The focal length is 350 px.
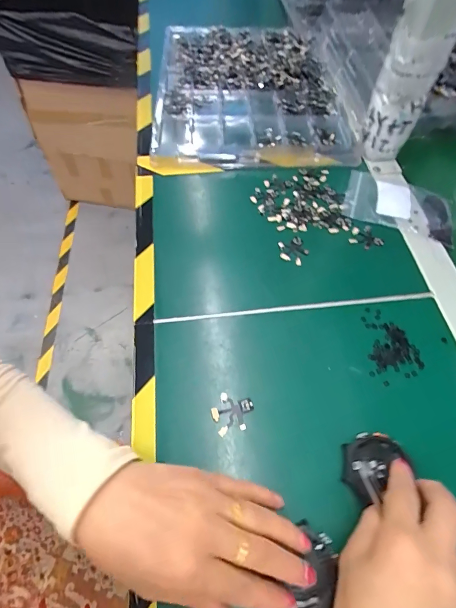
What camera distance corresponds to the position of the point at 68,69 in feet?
3.94

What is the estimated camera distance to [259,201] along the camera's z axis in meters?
0.43

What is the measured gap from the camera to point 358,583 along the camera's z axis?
19.5 centimetres

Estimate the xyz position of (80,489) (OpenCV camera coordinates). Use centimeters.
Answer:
(-9.2, 11.5, 21.7)

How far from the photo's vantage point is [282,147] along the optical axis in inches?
18.66

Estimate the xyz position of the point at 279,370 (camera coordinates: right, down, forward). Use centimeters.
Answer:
(4.5, 6.0, 31.1)

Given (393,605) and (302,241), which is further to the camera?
(302,241)

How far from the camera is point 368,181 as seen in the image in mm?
452

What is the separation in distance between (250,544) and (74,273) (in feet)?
4.39

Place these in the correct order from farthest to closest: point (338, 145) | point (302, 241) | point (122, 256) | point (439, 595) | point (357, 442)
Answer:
1. point (122, 256)
2. point (338, 145)
3. point (302, 241)
4. point (357, 442)
5. point (439, 595)

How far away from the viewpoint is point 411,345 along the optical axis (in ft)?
1.07

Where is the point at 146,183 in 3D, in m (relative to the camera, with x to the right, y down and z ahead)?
(-0.107, -0.159, 0.458)

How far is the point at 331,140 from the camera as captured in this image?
48.3 centimetres

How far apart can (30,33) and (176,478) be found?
1.44 metres

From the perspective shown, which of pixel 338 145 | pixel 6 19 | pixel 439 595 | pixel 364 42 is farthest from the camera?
pixel 6 19

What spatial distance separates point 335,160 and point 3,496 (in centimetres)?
53.7

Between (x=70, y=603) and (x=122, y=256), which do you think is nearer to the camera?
(x=70, y=603)

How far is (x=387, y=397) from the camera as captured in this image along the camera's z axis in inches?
11.93

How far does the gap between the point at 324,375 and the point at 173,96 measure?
0.49m

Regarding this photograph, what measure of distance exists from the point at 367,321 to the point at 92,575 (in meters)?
0.34

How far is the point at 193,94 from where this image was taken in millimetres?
557

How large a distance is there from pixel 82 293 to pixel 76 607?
1.12 metres
